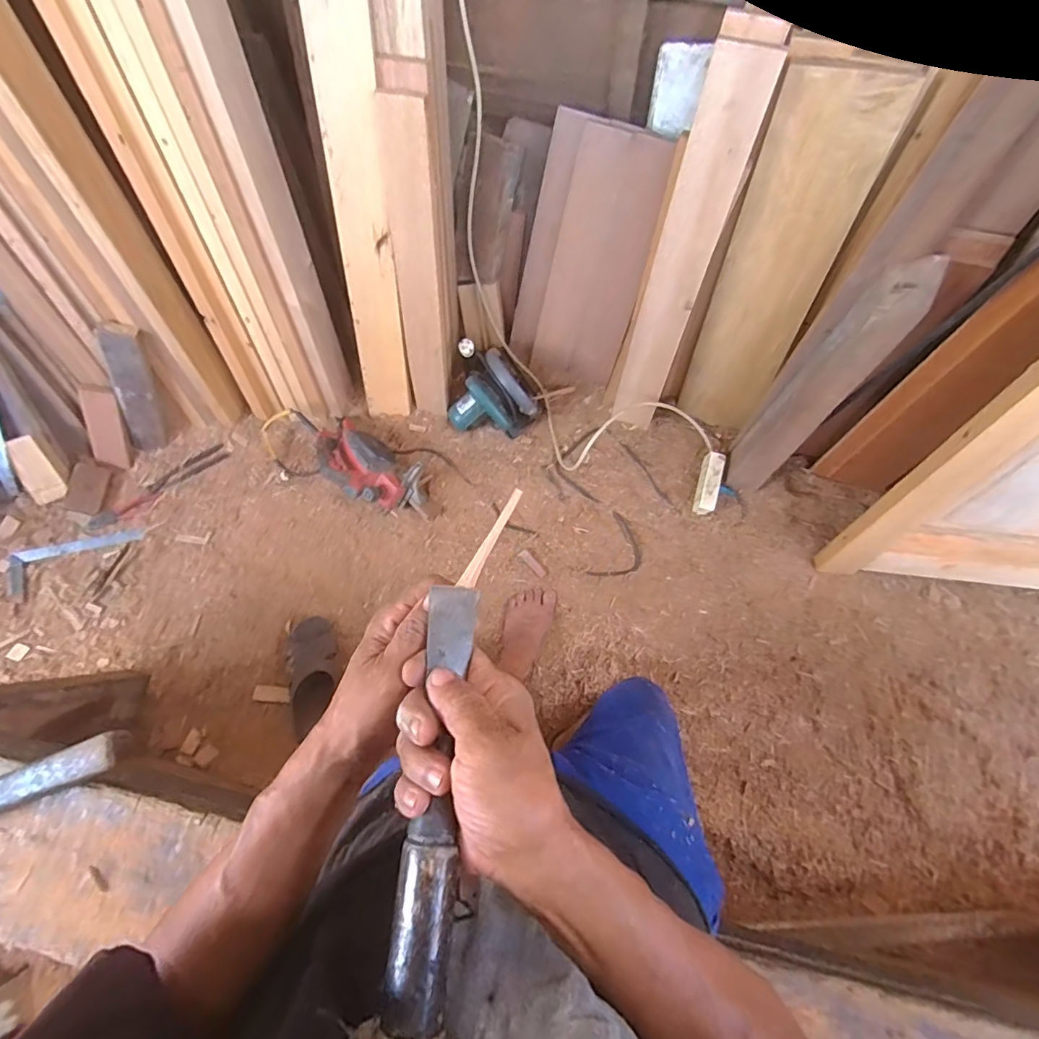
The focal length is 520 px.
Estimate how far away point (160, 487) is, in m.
1.367
